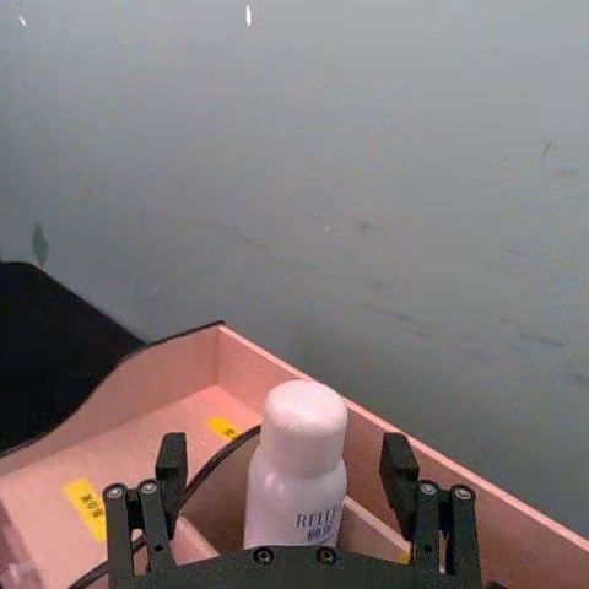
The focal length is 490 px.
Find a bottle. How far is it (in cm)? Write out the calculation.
Pixel: (296, 491)
Endpoints: (250, 462), (345, 469)
Apparent span = sqrt((345 - 250)^2 + (469 - 462)^2) = 95 px
True span ≈ 4.2 cm
Distance = focal length * true span / apparent span = 490 * 4.2 / 95 = 21.7 cm
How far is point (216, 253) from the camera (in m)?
0.48
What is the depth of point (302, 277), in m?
0.41
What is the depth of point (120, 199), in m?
0.59
